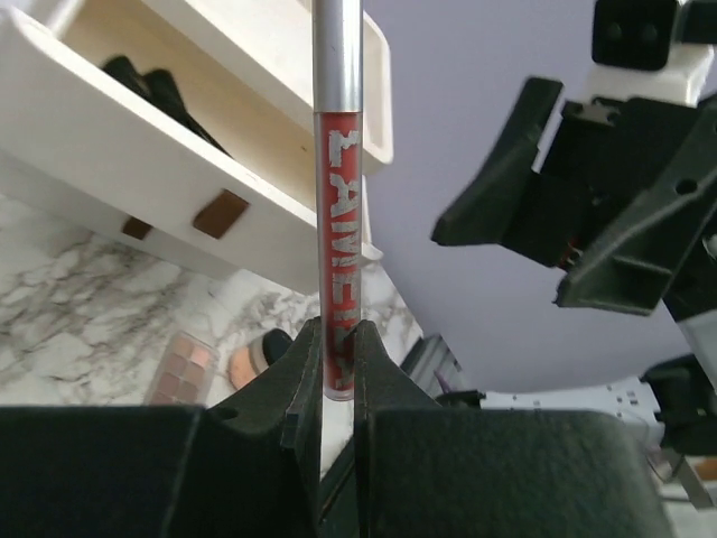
Query: Between point (129, 503) and point (57, 283), which is nearer the lens?
Result: point (129, 503)
Query: distance from camera to point (385, 91), in cm?
Result: approximately 45 cm
Query: I'd like the distance from the camera to point (130, 34). Measure in cm.
Result: approximately 34 cm
Query: Looking at this photo, what's the depth of point (174, 283), in cm?
Result: approximately 47 cm
Query: How much depth separates point (49, 360) from point (294, 133), in cm?
Result: approximately 10 cm
Query: How far do you reckon point (57, 283) is from point (129, 503), in cm?
Result: approximately 43 cm
Query: How far apart are point (174, 283) and point (385, 91) in real space, point to point, in cm?
Result: approximately 30 cm
